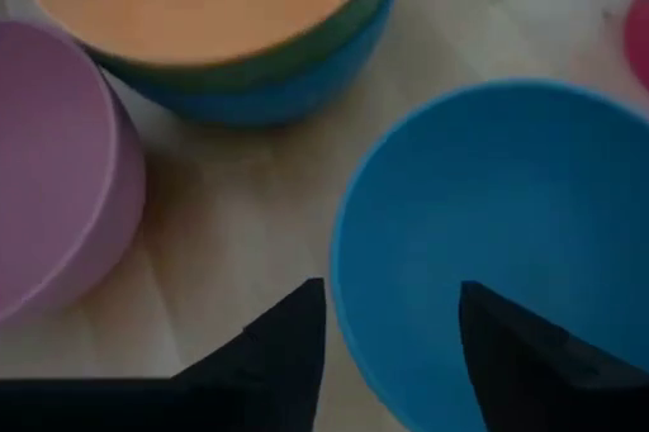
Taking the green bowl at [235, 76] as the fixed target, in which direction, right or left, must the deeper pink bowl at [43, 177] travel within the frame?
=> right
Compared to the green bowl at [235, 76], which way vertically is the deeper pink bowl at [43, 177] in the image, down or up?
=> down
Toward the deeper pink bowl at [43, 177]: does the green bowl at [235, 76] go closer to the camera or farther from the camera?
=> farther
